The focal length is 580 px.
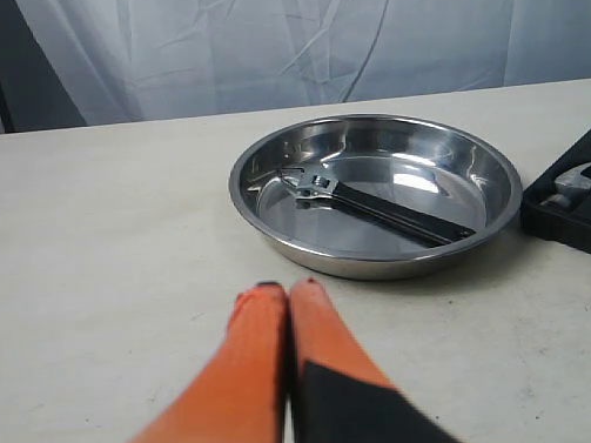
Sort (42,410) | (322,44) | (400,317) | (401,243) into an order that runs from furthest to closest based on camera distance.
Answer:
(322,44)
(401,243)
(400,317)
(42,410)

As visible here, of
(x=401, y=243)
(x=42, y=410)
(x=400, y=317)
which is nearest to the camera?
(x=42, y=410)

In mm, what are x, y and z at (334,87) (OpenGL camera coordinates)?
(56, 194, -828)

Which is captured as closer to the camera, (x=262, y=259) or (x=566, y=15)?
(x=262, y=259)

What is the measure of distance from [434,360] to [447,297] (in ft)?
0.201

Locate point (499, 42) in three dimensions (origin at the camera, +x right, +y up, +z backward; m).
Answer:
(0.292, 0.255, -0.821)

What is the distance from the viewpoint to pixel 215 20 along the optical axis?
0.758 metres

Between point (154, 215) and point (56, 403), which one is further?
point (154, 215)

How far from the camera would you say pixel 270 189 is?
1.783 feet

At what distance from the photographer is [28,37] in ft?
2.608

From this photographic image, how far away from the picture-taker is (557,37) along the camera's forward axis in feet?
2.706

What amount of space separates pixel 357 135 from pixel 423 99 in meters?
0.202

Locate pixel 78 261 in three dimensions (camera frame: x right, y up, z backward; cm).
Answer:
(-17.7, -3.2, -47.3)

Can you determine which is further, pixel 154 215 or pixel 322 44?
pixel 322 44

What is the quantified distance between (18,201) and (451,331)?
0.416 metres

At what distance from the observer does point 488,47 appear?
0.824m

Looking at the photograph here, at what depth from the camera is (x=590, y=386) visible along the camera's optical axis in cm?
36.2

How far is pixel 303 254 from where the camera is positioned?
423mm

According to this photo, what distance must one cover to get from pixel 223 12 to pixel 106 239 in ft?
1.296

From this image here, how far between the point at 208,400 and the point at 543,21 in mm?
865

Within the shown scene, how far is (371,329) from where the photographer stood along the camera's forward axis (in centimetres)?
40.0

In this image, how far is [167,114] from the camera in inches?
32.69

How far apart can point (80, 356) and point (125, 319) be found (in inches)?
1.56
